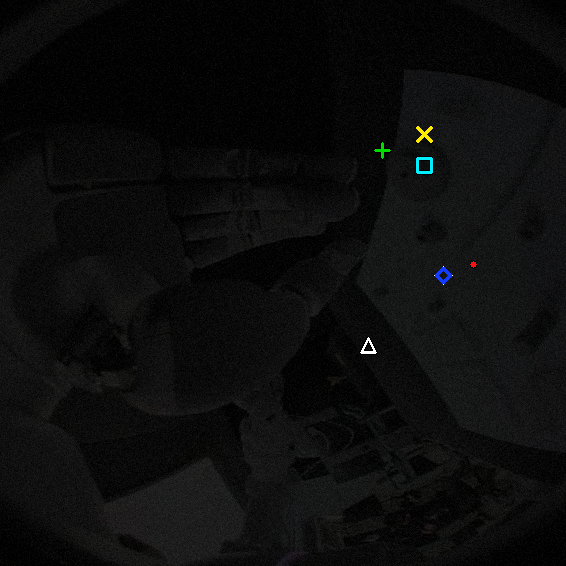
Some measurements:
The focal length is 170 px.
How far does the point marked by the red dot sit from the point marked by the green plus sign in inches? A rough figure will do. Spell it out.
Six inches
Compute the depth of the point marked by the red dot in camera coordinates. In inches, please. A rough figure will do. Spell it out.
Five inches
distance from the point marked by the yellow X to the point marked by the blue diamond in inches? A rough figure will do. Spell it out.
Six inches
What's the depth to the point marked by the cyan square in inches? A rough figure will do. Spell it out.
Four inches
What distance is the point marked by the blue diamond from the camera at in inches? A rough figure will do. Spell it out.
Seven inches
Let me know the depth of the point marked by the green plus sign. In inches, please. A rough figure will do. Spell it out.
Six inches
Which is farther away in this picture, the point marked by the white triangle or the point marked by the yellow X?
The point marked by the white triangle
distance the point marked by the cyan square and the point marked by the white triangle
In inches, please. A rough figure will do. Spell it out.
Twenty-two inches
